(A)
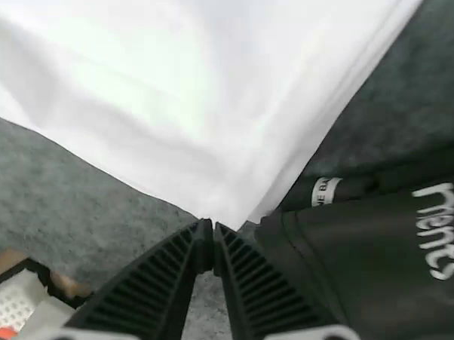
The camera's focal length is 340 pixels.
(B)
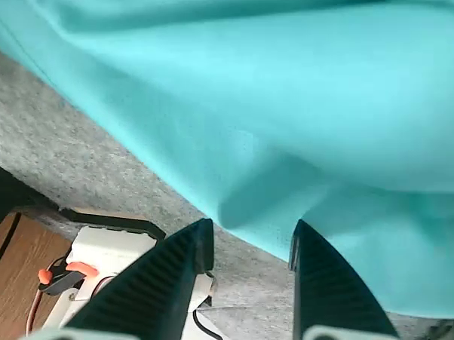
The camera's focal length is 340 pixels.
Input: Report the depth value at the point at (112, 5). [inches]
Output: Approx. 4 inches
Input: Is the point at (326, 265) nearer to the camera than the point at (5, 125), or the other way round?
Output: The point at (326, 265)
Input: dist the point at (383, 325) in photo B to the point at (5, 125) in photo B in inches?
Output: Approx. 7 inches
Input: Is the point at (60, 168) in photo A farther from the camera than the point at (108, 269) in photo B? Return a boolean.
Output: False
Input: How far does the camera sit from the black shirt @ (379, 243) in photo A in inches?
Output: Approx. 6 inches
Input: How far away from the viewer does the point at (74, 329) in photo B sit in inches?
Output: Approx. 3 inches
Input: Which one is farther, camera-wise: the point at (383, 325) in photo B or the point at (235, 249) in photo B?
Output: The point at (235, 249) in photo B
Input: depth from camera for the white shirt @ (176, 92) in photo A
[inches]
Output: Approx. 6 inches
